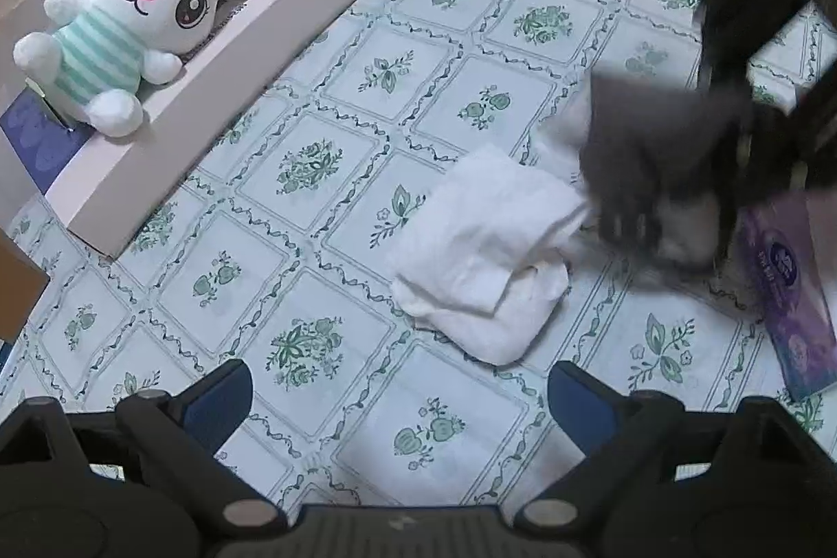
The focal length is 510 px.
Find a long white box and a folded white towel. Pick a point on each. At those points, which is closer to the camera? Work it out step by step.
Long white box: pixel (250, 81), depth ≈ 38.6 cm
Folded white towel: pixel (486, 254), depth ≈ 24.8 cm
Comparison: 24.8 < 38.6
Closer: folded white towel
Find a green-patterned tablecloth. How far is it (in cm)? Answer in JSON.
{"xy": [345, 81], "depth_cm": 38.6}
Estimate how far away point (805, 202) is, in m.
0.189
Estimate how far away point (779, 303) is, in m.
0.215
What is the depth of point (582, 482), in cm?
6.5
